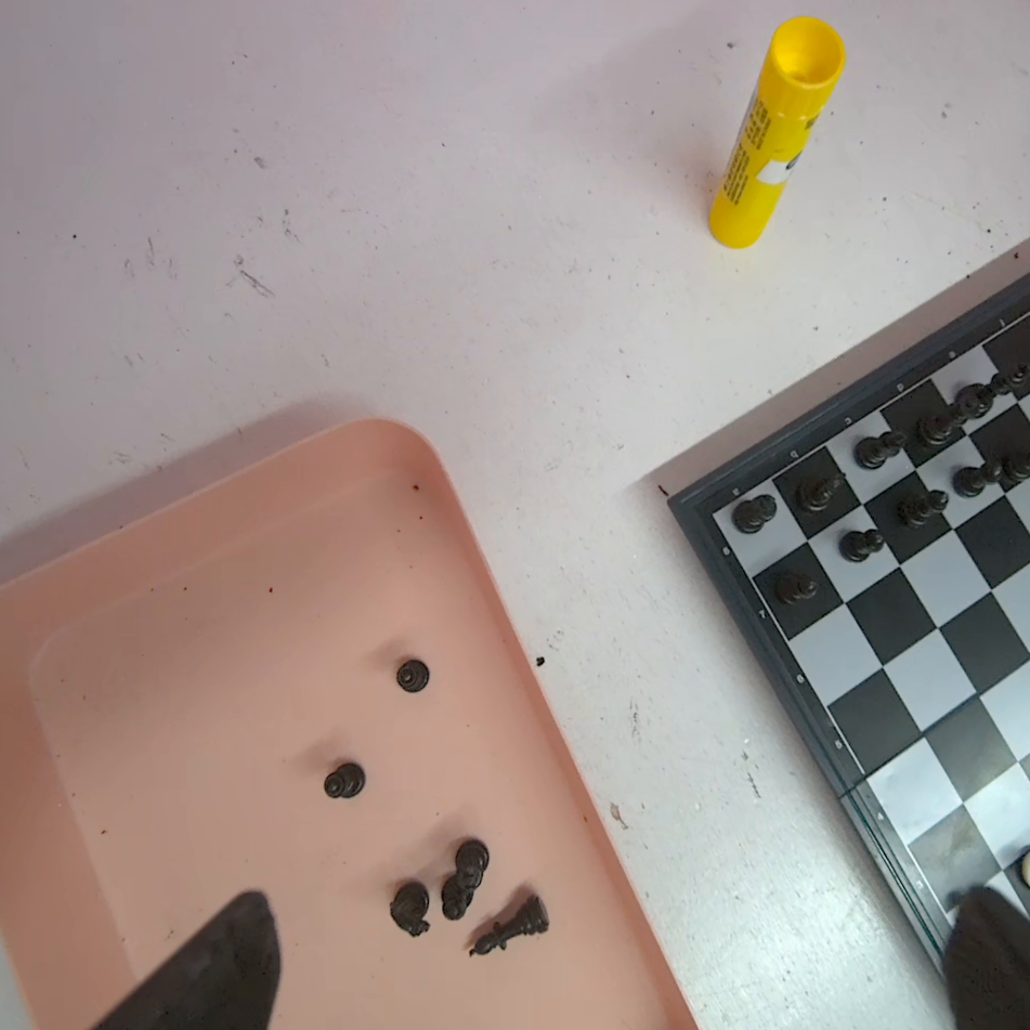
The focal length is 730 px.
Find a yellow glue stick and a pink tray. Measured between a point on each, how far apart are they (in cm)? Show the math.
Yellow glue stick: pixel (771, 130), depth ≈ 26.0 cm
Pink tray: pixel (13, 699), depth ≈ 27.2 cm
Gap in the image plane ≈ 34.1 cm
Depth gap = 27.2 - 26.0 = 1.2 cm
Total distance = √(gap in the image plane² + depth gap²) = √(34.1² + 1.2²) = 34.1 cm
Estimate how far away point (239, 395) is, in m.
0.304
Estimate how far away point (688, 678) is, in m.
0.300
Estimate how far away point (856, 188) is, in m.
0.341
